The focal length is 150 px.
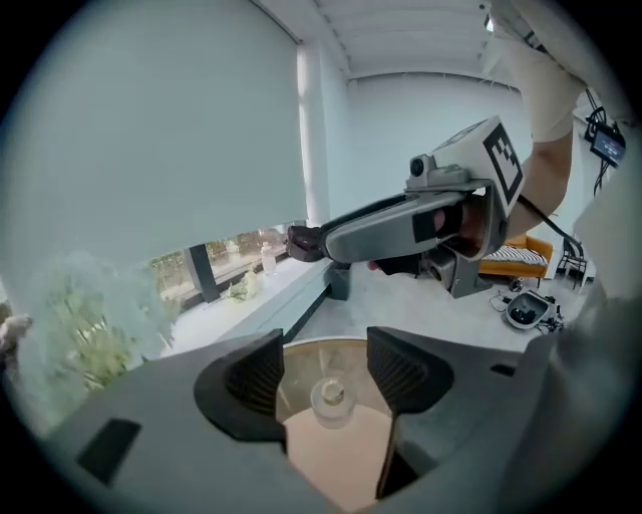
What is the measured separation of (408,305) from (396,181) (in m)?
1.151

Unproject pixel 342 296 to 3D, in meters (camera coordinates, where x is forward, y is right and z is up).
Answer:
(1.272, 0.166, -0.353)

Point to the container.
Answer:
(329, 394)

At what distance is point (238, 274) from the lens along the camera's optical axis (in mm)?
829

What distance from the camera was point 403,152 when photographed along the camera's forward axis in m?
1.161

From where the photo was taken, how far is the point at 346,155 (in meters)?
1.354

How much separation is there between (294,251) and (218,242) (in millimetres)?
534

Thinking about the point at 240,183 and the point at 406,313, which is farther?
the point at 406,313

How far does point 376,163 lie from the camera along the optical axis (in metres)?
1.284

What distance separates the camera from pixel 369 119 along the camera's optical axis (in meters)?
1.154

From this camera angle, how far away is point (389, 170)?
126.8 centimetres

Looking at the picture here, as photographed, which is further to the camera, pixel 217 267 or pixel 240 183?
pixel 217 267

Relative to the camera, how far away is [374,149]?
1245 millimetres

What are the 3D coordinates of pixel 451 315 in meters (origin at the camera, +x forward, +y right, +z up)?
(0.974, 1.057, -0.494)

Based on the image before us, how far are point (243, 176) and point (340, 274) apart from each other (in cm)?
96.0

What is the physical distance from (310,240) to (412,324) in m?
0.967

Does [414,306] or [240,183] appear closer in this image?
[240,183]

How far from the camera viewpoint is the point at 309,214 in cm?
139.0
